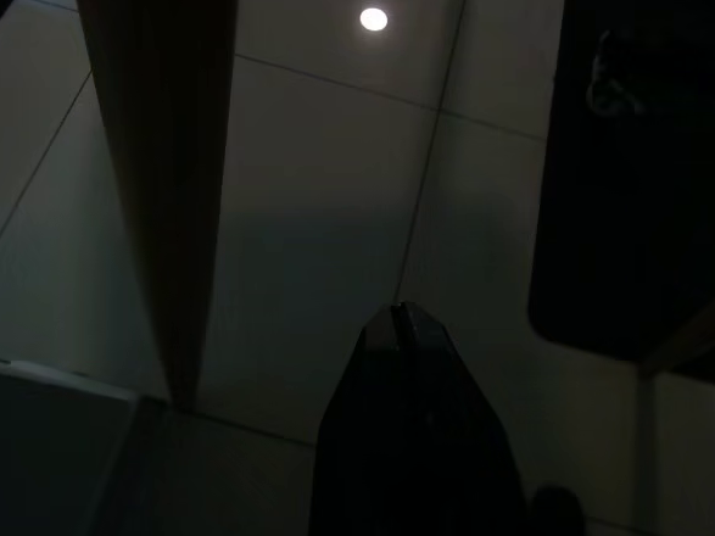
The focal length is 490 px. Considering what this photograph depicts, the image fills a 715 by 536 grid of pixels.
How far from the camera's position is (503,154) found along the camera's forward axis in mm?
860

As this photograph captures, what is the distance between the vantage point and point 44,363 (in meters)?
0.67

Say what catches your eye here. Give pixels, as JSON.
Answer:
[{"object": "tiled floor", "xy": [325, 191]}]

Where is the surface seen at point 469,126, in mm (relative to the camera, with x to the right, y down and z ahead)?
(203, -256, 877)

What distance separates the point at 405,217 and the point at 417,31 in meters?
0.41

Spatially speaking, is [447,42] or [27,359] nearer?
[27,359]

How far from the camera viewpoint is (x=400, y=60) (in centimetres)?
91.6

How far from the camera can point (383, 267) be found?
0.77 meters

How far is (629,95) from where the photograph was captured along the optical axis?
87.6 cm

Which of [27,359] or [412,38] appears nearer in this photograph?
[27,359]

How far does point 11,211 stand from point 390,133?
2.018ft

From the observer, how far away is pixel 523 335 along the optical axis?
0.76m

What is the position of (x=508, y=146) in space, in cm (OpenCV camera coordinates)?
(27.0, -21.6, 86.8)

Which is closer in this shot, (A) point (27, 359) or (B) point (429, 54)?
(A) point (27, 359)

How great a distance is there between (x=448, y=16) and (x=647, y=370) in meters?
0.75

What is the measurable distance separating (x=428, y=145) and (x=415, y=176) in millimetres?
68

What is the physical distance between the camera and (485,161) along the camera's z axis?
850 millimetres

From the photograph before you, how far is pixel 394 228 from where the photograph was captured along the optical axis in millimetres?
795
